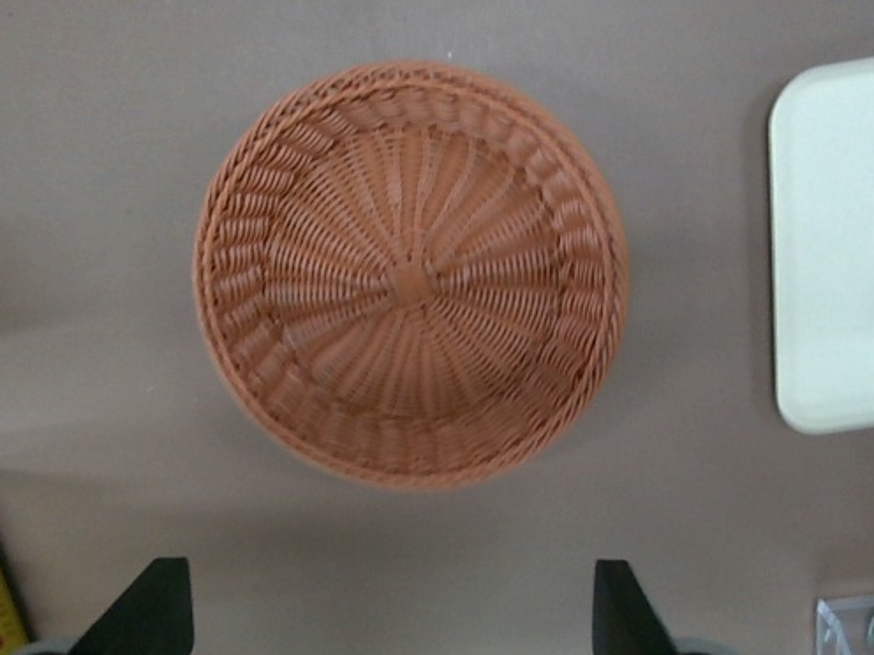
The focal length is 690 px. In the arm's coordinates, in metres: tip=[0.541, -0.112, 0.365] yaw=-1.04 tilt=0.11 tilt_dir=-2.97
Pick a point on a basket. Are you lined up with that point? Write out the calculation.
Basket: pixel (411, 273)
Where the gripper would land: (447, 295)
Gap right in the image ≈ -0.027 m
Gap up in the image ≈ 0.016 m
Image right, in the arm's axes = (cos(yaw), sin(yaw)) = (cos(-1.04), sin(-1.04)) = (0.506, -0.862)
Image up, in the arm's axes = (-sin(yaw), cos(yaw)) = (0.862, 0.506)
Move = gap right × image right + gap up × image up = -0.027 × (0.506, -0.862) + 0.016 × (0.862, 0.506) = (0.000, 0.031) m
Target = tip + move = (0.541, -0.112) + (0.000, 0.031) = (0.541, -0.081) m
Distance to move = √(0.000² + 0.031²) = 0.031 m
Lined up (within 0.02 m)? 0.031 ≥ 0.02, so no
